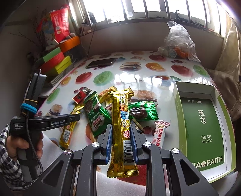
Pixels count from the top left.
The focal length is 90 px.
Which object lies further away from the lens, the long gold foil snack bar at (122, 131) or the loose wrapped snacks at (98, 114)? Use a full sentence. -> Depth comparison of the long gold foil snack bar at (122, 131) and the loose wrapped snacks at (98, 114): the farther is the loose wrapped snacks.
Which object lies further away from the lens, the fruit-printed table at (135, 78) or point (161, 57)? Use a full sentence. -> Depth comparison of the fruit-printed table at (135, 78) and point (161, 57): the farther is point (161, 57).
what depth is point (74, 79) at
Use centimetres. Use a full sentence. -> The depth of point (74, 79) is 41.9 centimetres.
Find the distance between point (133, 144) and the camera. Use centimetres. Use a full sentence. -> In this image, the depth of point (133, 144) is roughly 8.2 centimetres.
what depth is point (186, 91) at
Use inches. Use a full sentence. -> From the lens, point (186, 91) is about 8.4 inches away.
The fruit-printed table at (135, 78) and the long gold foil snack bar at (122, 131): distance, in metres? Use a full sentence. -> The 3D distance between the fruit-printed table at (135, 78) and the long gold foil snack bar at (122, 131) comes to 0.239 metres.
